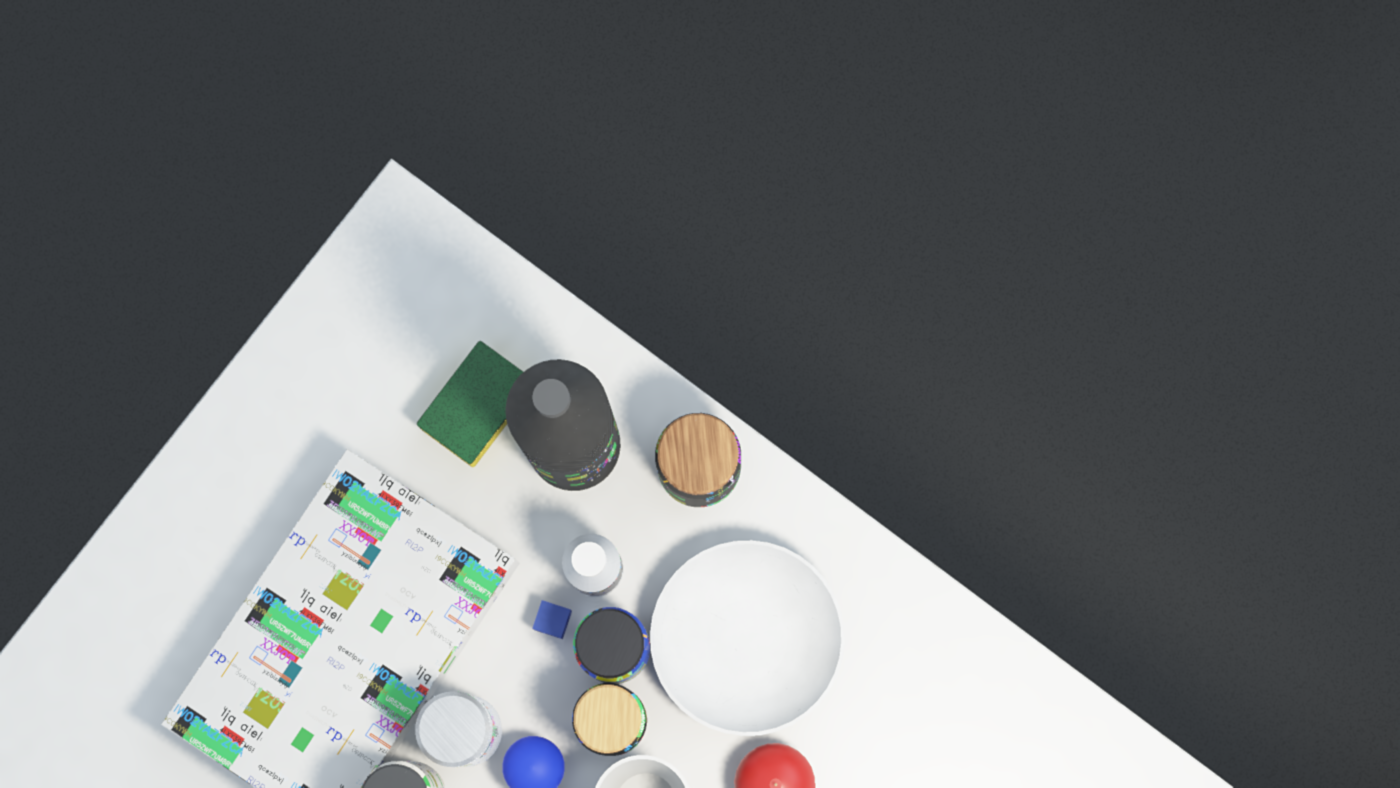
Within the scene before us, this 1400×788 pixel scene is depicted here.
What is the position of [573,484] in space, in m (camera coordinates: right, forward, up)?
(-0.116, 2.285, -0.083)

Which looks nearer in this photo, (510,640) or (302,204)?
(510,640)

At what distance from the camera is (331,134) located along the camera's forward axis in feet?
10.419

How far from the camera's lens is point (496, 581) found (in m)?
2.278

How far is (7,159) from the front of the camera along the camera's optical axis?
10.418 ft

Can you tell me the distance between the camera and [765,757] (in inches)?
88.35

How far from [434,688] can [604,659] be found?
7.09 inches

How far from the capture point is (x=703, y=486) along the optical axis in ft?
7.339

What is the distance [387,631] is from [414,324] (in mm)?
297

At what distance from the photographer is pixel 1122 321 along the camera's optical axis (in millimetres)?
3130

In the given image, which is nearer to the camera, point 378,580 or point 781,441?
point 378,580

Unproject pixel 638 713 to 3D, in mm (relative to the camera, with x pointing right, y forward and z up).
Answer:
(-54, 2208, -282)

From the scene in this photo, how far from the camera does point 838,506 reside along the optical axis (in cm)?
233.7

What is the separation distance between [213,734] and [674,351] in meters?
1.026

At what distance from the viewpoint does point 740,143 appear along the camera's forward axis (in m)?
3.168

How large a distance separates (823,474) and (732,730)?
87.6 centimetres

